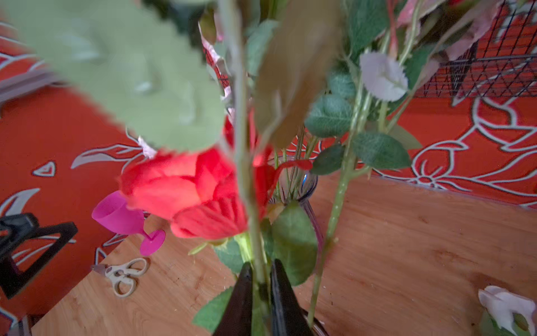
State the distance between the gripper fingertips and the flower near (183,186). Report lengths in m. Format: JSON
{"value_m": 0.06}
